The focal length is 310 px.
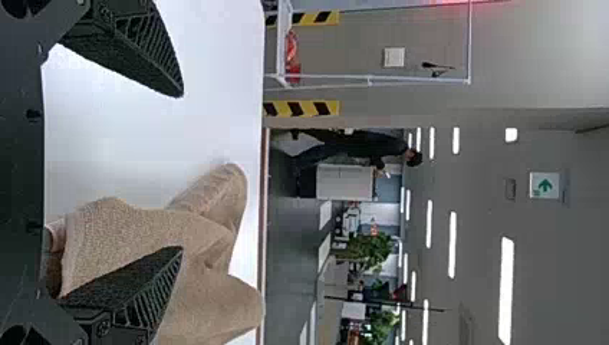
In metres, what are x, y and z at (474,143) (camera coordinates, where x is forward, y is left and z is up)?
(5.008, -2.752, 0.455)

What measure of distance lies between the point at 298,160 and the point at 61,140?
162.47 inches

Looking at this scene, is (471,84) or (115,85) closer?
(115,85)

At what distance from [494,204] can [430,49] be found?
303.1 cm

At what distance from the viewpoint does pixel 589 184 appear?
2.38 metres

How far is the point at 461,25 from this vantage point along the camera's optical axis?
197.1cm

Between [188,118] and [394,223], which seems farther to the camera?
[394,223]

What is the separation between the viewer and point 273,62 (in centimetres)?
222.7

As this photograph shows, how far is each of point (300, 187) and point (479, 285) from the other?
9.913ft

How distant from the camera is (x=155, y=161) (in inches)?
13.38

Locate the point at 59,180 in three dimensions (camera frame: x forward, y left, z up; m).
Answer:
(0.237, 0.189, -0.007)

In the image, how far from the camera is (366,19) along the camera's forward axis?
2.10 m

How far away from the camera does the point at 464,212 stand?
213.90 inches

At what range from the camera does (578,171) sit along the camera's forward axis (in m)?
2.50

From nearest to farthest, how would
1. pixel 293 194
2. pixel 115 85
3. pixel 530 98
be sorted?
pixel 115 85, pixel 530 98, pixel 293 194

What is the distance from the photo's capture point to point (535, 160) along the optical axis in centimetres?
316.0

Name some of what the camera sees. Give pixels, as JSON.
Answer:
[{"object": "dull black housing", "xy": [22, 166]}]

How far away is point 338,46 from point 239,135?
5.931ft
